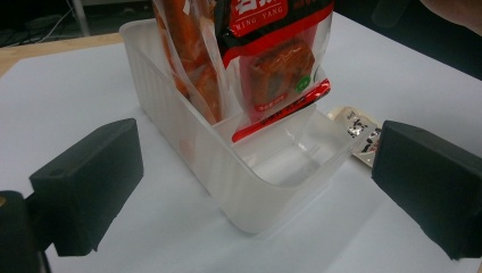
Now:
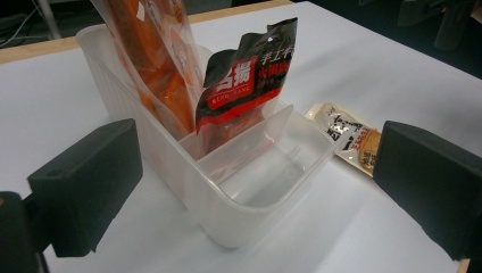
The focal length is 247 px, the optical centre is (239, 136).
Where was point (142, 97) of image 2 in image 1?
[178, 85]
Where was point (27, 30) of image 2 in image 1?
[60, 29]
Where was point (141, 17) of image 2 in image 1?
[186, 11]
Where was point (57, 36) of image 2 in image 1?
[87, 36]
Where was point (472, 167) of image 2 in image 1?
on the gripper
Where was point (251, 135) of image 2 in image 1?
[274, 129]
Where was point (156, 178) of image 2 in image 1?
[181, 165]
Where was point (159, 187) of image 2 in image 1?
[184, 173]
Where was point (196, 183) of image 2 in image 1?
[224, 165]
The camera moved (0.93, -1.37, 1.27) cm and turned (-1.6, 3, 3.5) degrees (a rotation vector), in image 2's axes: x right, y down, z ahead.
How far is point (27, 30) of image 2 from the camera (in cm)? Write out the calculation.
In image 1: (60, 29)
Lens distortion: small
Corrected for the turn = (60, 29) rotated by (1.6, -3, -3.5) degrees = (30, 28)
Parallax in x = 30 - 27 = 3 px, too small to triangulate
Estimated depth ~ 155.4 cm
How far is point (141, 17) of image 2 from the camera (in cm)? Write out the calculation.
In image 1: (186, 11)
Lens distortion: small
Corrected for the turn = (186, 11) rotated by (1.6, -3, -3.5) degrees = (163, 4)
Parallax in x = 163 - 141 = 22 px
Pixels from centre = 163 - 239 = -76 px
Depth = (focal length * move right - pixels from centre * move ahead) / parallax = (247 * 0.93 - (-76) * 1.27) / 22 = (229.71 - (-96.52)) / 22 = 326.23 / 22 = 14.8 cm
